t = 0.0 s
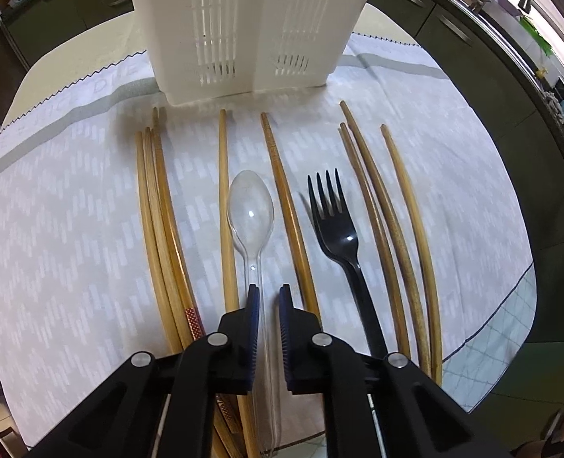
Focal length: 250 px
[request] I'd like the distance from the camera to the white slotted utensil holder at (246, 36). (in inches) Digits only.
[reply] 4
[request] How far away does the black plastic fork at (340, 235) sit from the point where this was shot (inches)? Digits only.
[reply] 6
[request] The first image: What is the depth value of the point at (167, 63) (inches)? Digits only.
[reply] 4
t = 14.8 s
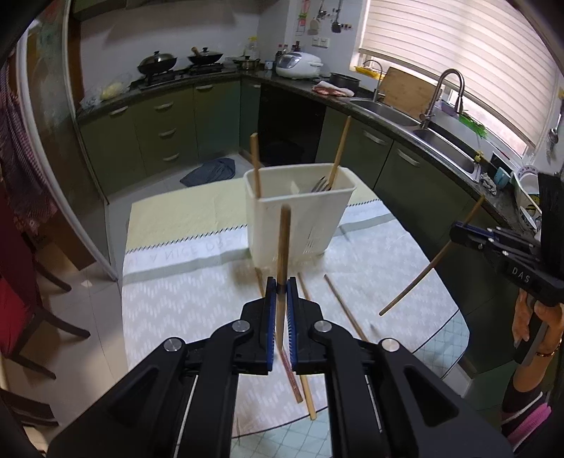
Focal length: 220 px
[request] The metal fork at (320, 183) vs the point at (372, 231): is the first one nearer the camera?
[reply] Yes
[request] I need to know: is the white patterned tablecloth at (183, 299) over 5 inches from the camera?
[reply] Yes
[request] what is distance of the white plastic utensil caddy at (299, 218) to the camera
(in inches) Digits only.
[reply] 11
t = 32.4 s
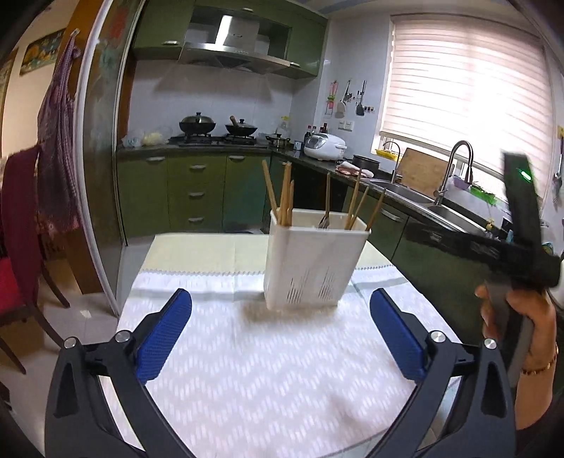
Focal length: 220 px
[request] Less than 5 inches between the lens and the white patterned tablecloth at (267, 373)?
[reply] No
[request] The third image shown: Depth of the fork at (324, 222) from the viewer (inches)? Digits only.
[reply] 12
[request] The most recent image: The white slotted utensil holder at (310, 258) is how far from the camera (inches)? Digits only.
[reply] 12
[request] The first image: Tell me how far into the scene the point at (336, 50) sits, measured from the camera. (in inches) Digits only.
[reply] 5
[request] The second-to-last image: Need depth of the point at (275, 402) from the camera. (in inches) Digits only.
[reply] 9
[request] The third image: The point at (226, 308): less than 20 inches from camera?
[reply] Yes
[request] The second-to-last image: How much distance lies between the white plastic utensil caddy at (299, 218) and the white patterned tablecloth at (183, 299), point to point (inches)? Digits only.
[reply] 9
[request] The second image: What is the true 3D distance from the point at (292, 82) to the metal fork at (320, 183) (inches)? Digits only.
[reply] 49
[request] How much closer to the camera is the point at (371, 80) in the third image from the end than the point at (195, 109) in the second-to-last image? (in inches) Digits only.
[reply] 46
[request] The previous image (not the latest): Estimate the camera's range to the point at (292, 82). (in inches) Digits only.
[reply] 46
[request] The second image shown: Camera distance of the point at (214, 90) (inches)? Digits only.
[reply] 53
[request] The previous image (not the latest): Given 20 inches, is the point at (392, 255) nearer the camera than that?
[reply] Yes
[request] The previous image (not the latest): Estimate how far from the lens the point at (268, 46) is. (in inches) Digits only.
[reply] 60
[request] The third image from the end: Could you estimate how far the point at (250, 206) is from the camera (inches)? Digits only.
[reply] 6
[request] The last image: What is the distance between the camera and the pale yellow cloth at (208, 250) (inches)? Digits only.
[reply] 18
